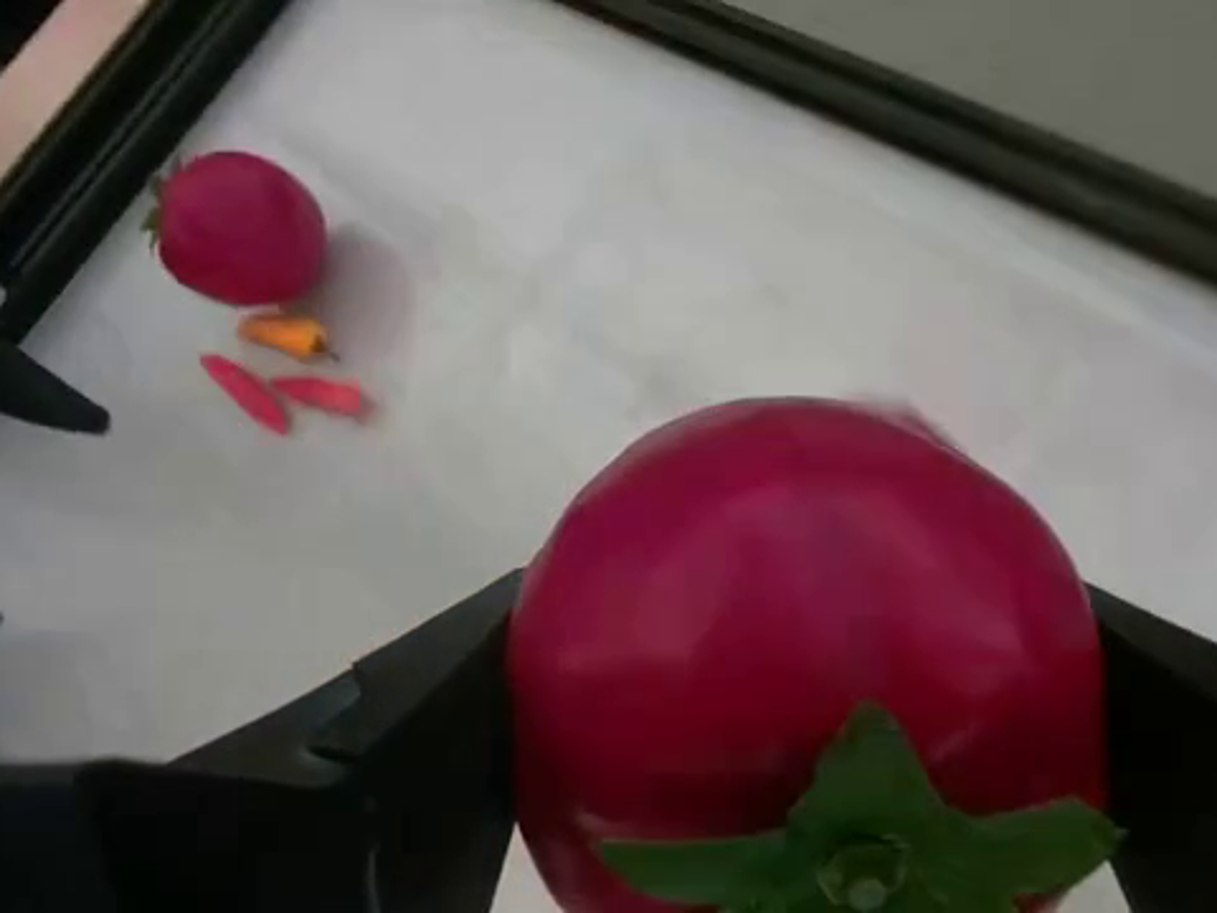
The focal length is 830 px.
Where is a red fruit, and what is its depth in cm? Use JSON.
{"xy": [794, 569], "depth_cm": 7.5}
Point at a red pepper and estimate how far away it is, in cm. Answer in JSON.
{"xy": [244, 384], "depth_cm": 37.2}
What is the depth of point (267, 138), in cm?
42.6
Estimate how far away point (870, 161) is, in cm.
32.4
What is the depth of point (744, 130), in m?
0.345
